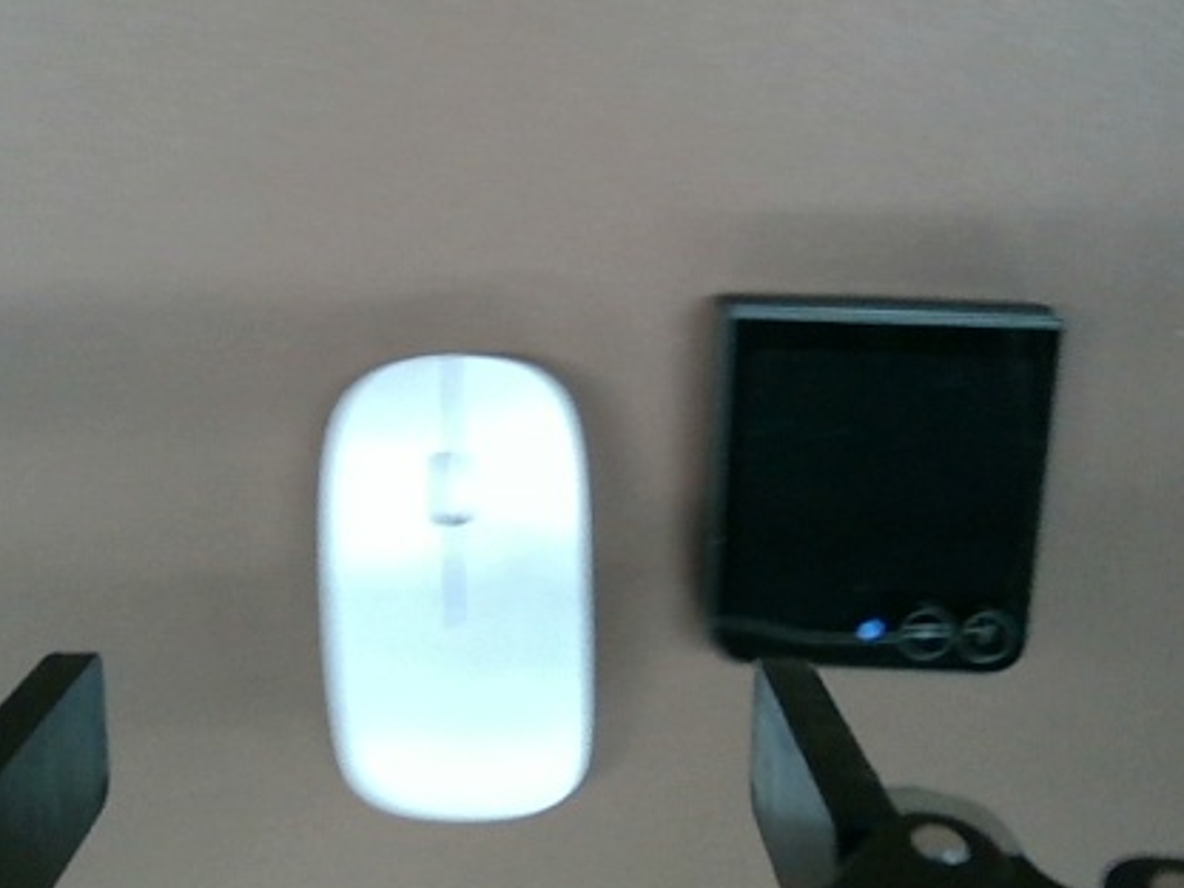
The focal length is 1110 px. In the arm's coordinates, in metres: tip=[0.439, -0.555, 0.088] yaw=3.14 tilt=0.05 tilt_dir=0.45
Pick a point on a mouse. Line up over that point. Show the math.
Mouse: pixel (453, 476)
Where the gripper would land: (466, 562)
Error right in the image ≈ -0.002 m
Error up in the image ≈ 0.018 m
Image right, in the arm's axes = (cos(yaw), sin(yaw)) = (cos(3.14), sin(3.14)) = (-1.000, 0.002)
Image up, in the arm's axes = (-sin(yaw), cos(yaw)) = (-0.002, -1.000)
Move = error right · image right + error up · image up = -0.002 · (-1.000, 0.002) + 0.018 · (-0.002, -1.000) = (0.002, -0.018) m
Target = tip + move = (0.439, -0.555) + (0.002, -0.018) = (0.441, -0.573) m
Length of the move = √(0.002² + (-0.018)²) = 0.018 m
Lined up to begin with (within 0.02 m)? 0.018 < 0.02, so yes
